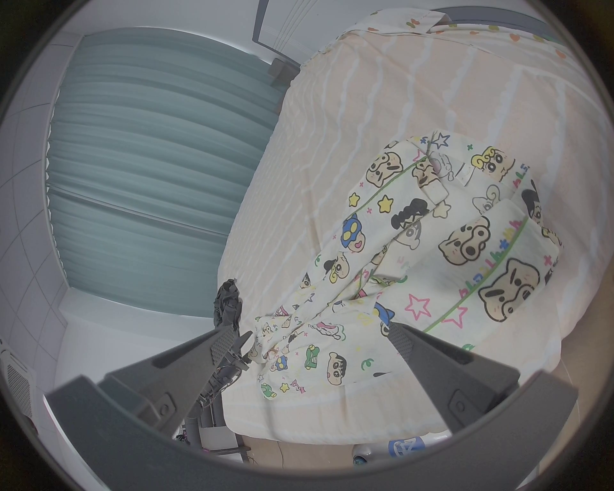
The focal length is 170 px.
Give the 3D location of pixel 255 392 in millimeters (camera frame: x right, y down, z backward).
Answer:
(-166, 476, -417)

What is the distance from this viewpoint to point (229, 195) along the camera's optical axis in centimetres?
150.7

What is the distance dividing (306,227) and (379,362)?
0.945 ft

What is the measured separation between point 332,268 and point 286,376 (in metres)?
0.256

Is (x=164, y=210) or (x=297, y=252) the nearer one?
(x=297, y=252)

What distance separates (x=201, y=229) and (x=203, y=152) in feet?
2.539

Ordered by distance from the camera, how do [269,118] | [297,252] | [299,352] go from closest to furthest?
[299,352]
[297,252]
[269,118]

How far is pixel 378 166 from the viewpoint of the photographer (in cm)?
20.1

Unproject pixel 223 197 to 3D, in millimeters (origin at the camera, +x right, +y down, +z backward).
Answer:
(-819, -480, -1497)

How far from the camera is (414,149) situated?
17.1 centimetres

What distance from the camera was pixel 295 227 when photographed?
0.419 meters

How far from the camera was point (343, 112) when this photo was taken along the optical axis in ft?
0.929

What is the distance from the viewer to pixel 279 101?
1.133 metres

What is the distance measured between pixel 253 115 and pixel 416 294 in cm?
167.9

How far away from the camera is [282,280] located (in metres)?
0.416

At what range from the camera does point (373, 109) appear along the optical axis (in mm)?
224

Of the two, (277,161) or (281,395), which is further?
(277,161)

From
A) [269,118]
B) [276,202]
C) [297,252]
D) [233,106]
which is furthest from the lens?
[269,118]

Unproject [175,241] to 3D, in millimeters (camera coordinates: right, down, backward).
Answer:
(-1421, -49, -1515)

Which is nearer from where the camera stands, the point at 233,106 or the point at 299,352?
the point at 299,352

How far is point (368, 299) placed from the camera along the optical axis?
0.182m

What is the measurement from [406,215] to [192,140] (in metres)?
1.671

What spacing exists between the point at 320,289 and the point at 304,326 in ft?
0.259
